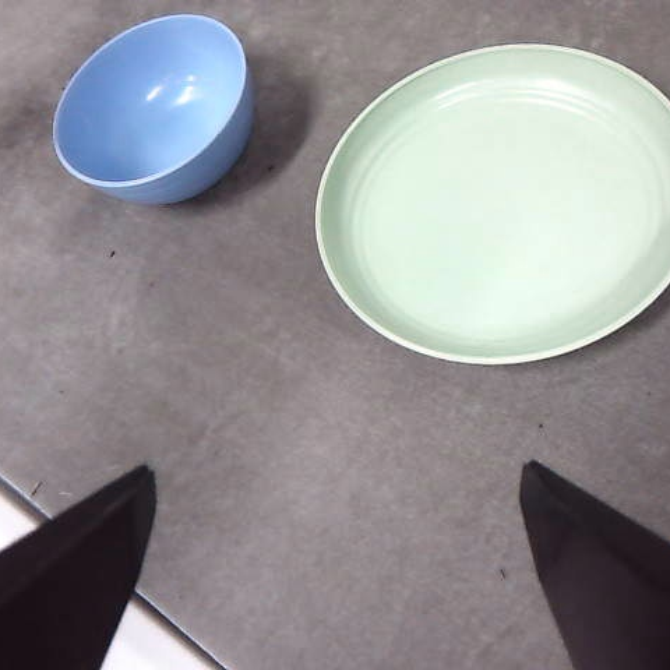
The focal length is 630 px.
Input: For a grab at the centre of this view, which way would the grab be too far relative to the bowl at (154, 112), right or left?
Output: Right.
Input: Which half of the photo could you skip when looking for the bowl at (154, 112), right or left?
Output: Right.
